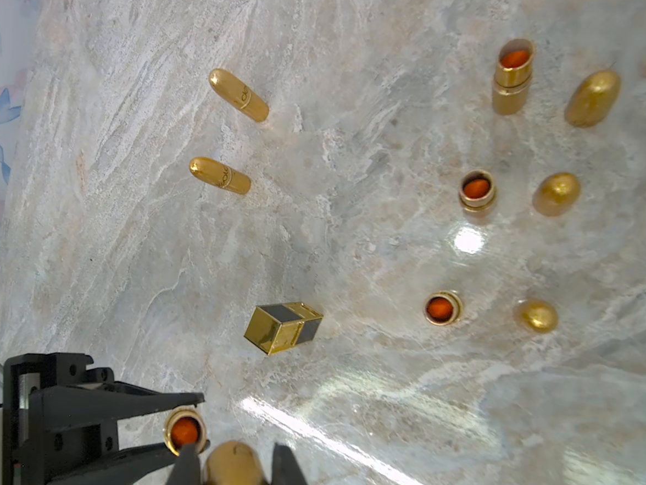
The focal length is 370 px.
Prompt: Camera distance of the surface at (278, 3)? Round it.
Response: 35 cm.

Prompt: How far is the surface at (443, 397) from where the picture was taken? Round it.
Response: 27 cm.

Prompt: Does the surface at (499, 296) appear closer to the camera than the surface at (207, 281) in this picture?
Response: Yes.

